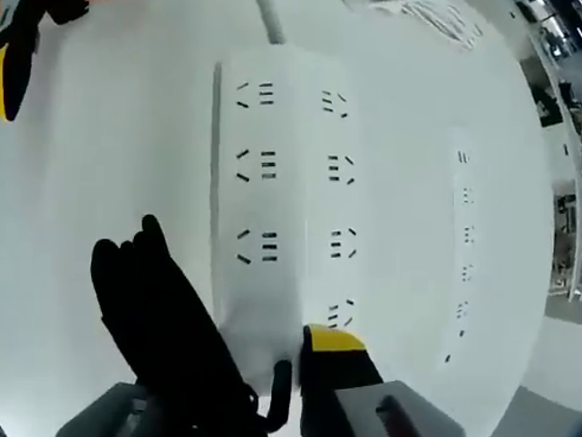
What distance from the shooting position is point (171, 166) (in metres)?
0.154

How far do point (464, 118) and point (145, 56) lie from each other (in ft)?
1.122

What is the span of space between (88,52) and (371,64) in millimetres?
260

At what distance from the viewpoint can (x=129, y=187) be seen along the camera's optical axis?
0.473 ft

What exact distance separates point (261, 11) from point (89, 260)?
0.832 feet

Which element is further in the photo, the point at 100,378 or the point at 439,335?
the point at 439,335

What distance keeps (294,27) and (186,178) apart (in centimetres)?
16.4

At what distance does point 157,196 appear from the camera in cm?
15.0

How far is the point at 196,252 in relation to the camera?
0.517ft

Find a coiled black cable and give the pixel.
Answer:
[161,315]

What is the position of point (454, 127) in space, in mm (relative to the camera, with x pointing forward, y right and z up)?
(227, 189, 101)

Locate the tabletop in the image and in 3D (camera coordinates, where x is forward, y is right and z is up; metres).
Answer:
[84,172], at (0.132, -0.145, 0.034)

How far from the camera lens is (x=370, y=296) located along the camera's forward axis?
0.186 metres

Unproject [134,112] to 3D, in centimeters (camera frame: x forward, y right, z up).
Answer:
(14.4, -11.1, 7.9)

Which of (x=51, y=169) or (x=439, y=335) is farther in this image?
(x=439, y=335)

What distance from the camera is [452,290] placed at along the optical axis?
217 millimetres

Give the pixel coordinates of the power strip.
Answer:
(292, 184)

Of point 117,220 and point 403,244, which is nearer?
point 117,220

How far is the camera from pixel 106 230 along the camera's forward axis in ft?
0.450

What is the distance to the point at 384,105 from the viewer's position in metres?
0.197
